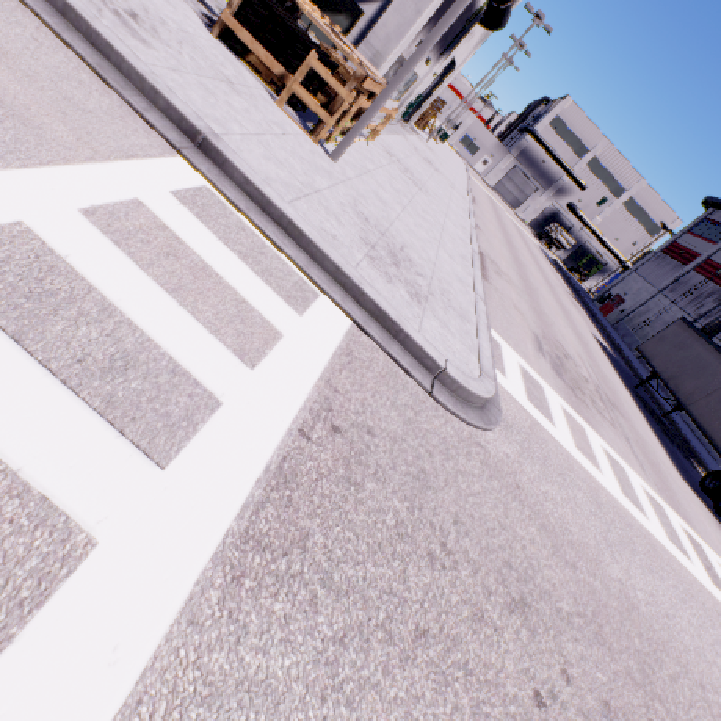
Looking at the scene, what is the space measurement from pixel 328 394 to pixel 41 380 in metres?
2.56

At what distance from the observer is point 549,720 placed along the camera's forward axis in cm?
400

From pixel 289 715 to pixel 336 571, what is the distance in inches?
37.7

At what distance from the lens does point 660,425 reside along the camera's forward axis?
24.1m

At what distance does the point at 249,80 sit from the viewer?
9.75 meters

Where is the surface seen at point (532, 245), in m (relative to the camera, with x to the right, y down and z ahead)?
(16.81, -11.44, 50.90)

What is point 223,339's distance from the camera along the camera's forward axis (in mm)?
4123

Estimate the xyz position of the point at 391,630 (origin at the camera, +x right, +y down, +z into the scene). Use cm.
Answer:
(19, 181, 339)

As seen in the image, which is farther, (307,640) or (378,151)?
(378,151)

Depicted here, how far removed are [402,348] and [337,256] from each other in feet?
4.89

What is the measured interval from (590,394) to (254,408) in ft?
46.5

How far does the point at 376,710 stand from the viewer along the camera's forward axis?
2902 mm

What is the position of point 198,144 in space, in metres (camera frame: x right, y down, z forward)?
(-2.05, -2.71, 6.16)

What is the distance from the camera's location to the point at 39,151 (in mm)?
3963

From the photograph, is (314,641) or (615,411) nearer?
(314,641)

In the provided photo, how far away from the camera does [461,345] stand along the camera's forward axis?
811cm

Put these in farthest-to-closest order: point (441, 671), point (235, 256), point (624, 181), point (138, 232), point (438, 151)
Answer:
point (624, 181) → point (438, 151) → point (235, 256) → point (138, 232) → point (441, 671)

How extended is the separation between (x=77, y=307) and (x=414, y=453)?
3422 millimetres

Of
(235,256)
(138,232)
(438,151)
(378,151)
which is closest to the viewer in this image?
(138,232)

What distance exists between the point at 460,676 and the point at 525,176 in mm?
83191

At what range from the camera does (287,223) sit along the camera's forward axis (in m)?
6.36

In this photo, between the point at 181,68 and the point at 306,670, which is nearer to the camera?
the point at 306,670

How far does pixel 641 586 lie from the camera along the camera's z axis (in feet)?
24.8
